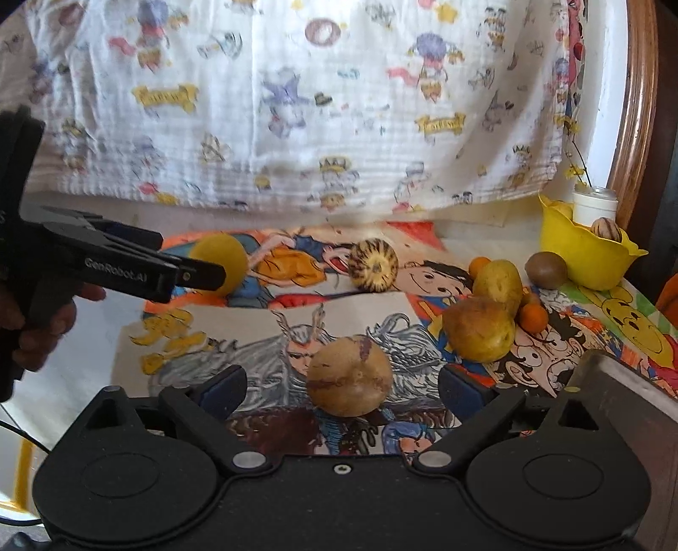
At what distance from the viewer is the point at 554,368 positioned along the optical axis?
0.245 meters

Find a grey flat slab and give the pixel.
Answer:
[623, 407]

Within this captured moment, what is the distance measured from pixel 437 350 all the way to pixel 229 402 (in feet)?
0.609

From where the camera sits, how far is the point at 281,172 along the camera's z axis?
1.009 ft

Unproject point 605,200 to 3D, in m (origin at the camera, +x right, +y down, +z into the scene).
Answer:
(0.393, -0.136, 0.336)

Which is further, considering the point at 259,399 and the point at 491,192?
the point at 491,192

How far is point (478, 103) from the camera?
318 mm

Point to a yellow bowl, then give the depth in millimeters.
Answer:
(589,262), 362 millimeters

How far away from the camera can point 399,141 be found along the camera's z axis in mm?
323

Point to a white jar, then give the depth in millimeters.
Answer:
[593,205], 349 millimeters

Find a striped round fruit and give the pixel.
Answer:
(375, 265)

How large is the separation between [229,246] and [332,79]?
0.195m

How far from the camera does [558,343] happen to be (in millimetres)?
277

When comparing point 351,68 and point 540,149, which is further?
point 540,149

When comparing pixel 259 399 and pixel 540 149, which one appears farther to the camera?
pixel 540 149

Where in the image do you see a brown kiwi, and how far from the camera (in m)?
(546, 270), 0.364 m

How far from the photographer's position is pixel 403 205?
1.290 ft

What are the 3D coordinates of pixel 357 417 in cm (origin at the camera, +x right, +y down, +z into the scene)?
(0.9, 7.6, 18.2)

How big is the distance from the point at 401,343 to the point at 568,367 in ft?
0.582

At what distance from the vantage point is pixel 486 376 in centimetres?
23.2

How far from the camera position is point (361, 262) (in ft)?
0.941

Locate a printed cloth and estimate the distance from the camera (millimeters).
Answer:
(339, 106), 285 millimeters

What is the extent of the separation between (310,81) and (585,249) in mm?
420
